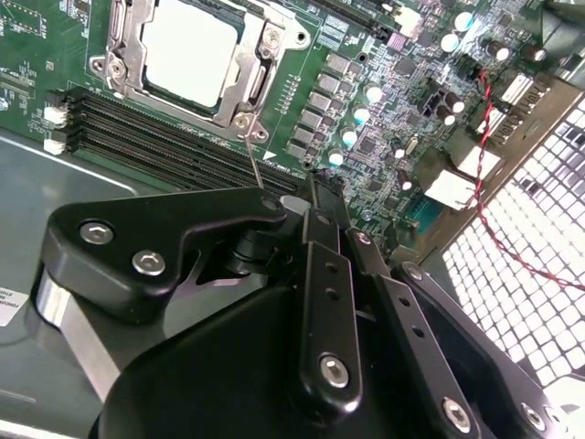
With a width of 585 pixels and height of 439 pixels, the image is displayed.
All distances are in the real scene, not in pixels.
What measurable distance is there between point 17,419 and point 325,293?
4.60 inches

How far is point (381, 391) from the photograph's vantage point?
73mm

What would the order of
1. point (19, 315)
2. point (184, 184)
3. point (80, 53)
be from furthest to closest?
point (184, 184)
point (80, 53)
point (19, 315)

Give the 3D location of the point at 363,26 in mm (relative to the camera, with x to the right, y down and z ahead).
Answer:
(34, -90, 170)

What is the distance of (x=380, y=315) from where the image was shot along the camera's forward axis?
8.8cm

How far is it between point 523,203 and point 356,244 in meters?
0.091

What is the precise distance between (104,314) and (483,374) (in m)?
0.089

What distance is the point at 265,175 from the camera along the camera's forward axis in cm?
22.2

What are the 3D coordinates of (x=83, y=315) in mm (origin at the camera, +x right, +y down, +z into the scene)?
(-39, 18, 68)

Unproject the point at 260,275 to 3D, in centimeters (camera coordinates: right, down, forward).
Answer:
(-1.0, 1.8, 11.5)

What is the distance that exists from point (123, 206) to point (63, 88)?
0.164 m

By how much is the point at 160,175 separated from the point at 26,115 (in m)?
0.084

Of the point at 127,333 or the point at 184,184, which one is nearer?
the point at 127,333

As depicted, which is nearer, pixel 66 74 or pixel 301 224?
pixel 301 224

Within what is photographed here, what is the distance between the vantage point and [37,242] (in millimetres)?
174

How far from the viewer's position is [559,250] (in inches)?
5.26

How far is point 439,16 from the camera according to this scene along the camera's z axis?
6.59 inches

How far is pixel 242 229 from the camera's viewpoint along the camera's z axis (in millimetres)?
104

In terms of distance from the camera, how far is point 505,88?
0.171 m

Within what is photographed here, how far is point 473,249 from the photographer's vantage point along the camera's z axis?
0.589 ft

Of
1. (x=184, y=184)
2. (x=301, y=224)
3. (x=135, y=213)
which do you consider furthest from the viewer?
(x=184, y=184)

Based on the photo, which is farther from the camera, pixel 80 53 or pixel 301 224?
pixel 80 53

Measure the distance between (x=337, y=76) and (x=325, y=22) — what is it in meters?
0.025
